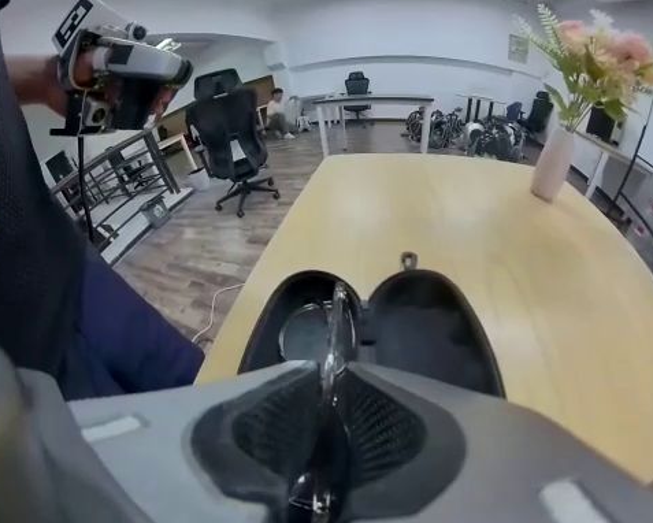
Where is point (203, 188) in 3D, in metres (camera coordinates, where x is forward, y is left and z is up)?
(2.513, 1.694, 1.000)

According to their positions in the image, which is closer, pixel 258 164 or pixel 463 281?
pixel 463 281

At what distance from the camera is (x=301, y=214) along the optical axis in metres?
0.321

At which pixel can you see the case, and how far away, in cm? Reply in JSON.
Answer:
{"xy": [430, 318], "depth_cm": 14.7}

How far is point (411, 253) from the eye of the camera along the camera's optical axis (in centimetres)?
22.6

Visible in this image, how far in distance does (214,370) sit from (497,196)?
1.556ft

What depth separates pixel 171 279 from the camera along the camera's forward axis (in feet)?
4.575

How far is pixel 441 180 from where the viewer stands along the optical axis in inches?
13.72

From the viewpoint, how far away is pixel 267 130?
4051mm

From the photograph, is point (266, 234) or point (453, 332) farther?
point (266, 234)

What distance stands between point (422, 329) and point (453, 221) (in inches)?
7.46

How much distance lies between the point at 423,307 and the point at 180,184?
3.730 metres

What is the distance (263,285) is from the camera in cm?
22.9

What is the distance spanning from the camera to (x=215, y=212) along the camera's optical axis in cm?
201.3

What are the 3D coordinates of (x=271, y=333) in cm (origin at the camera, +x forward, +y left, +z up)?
(14.3, 4.0, -5.2)

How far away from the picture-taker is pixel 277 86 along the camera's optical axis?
396.8cm

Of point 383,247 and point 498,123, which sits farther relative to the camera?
point 498,123

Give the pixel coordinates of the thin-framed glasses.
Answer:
[334,315]

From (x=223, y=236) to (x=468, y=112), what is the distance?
16.020 feet
